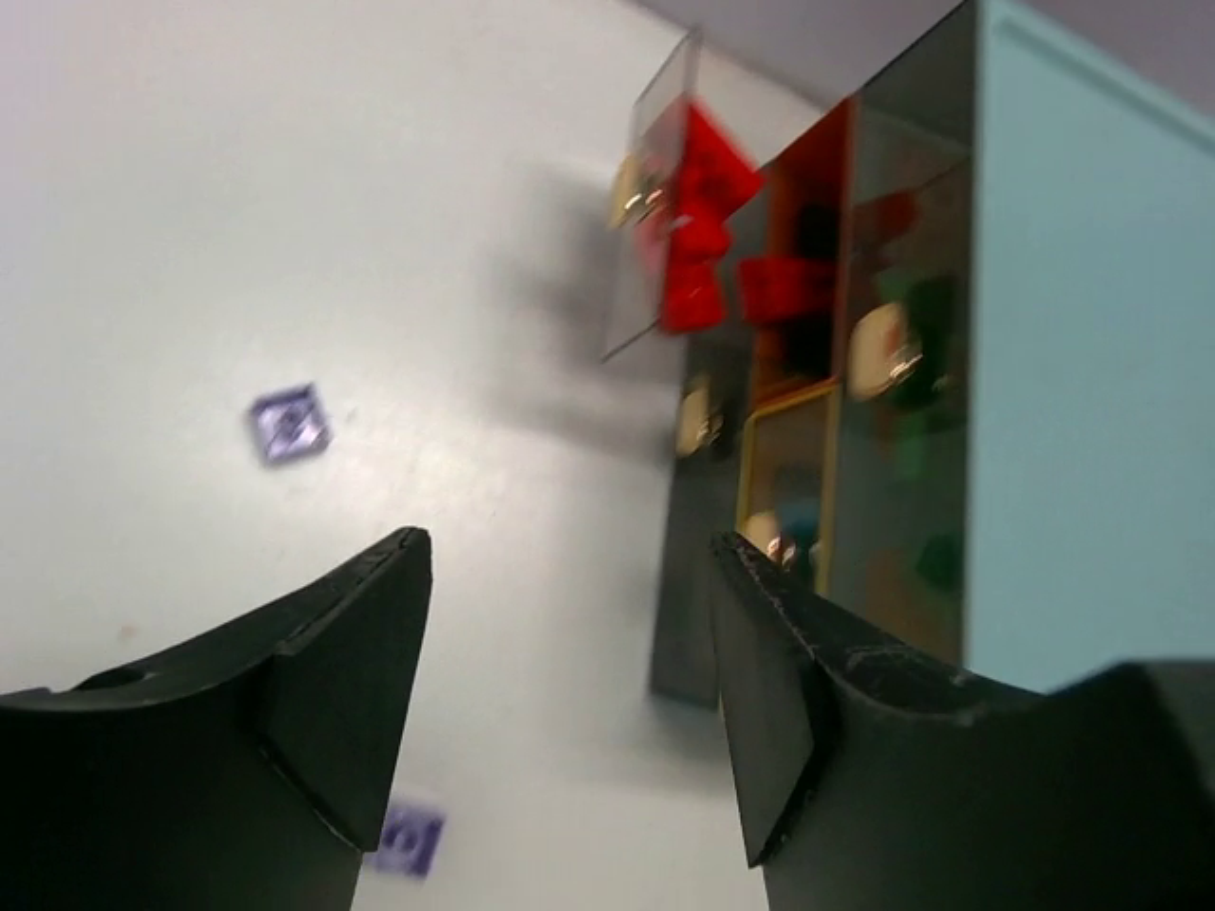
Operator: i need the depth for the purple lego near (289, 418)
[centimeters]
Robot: ~39.9 cm.
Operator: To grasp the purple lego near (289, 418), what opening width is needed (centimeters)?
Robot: ~3.6 cm.
